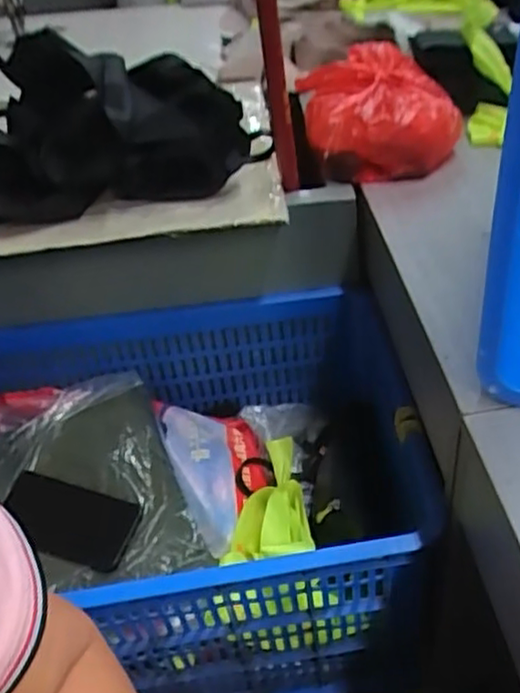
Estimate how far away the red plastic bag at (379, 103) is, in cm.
89.4
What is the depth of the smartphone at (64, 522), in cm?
76.5
